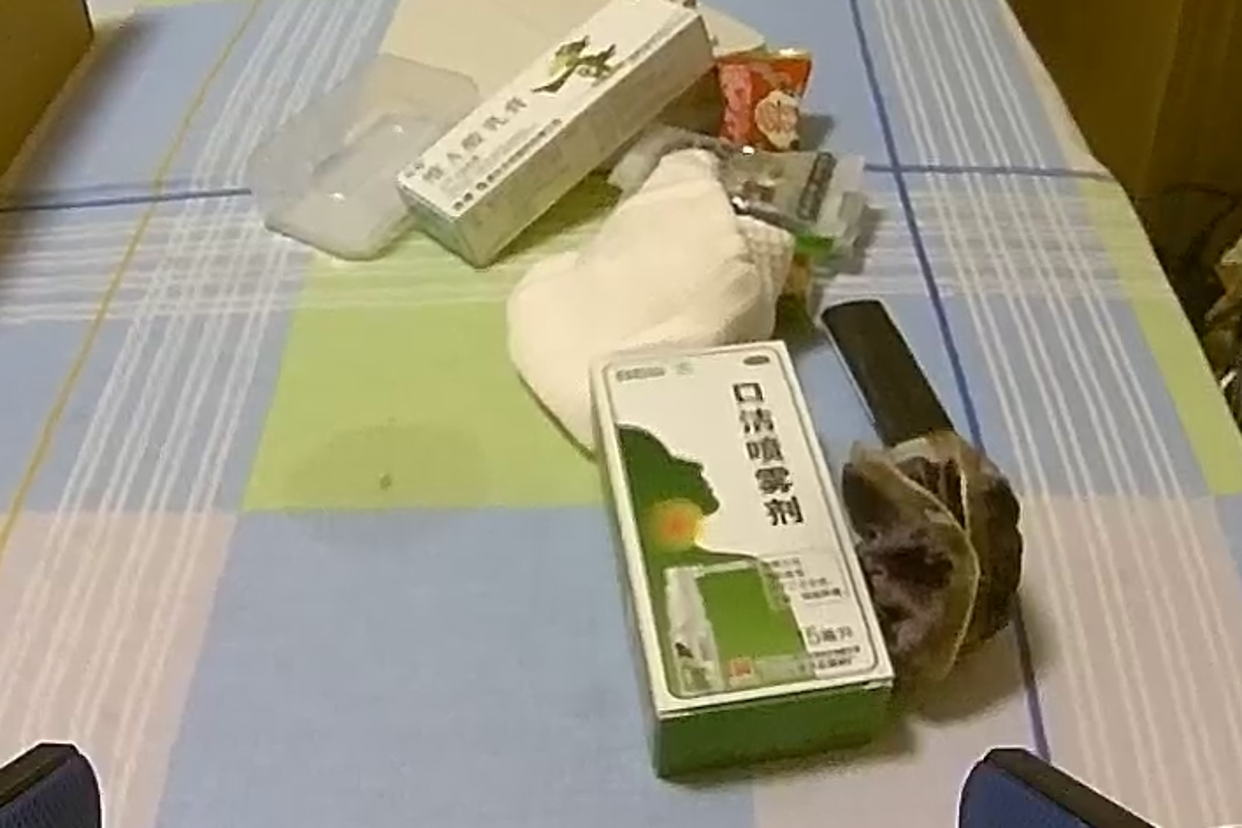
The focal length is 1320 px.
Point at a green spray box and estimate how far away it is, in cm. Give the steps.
Pixel: (745, 528)
Edges: (624, 572), (847, 530)
Span in pixels = √((847 − 624)² + (572 − 530)²) = 227 px
Actual span ≈ 5.7 cm
Distance = focal length × actual span ÷ span in pixels = 1320 × 5.7 ÷ 227 = 33.1 cm
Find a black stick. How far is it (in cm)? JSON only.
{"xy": [893, 361], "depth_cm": 40.3}
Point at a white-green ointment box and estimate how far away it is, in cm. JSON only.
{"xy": [550, 123], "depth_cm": 45.9}
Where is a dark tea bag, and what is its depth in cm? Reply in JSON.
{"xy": [940, 547], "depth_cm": 29.7}
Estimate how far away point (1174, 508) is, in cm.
35.9
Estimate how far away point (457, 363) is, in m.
0.43
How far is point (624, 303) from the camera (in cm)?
39.3
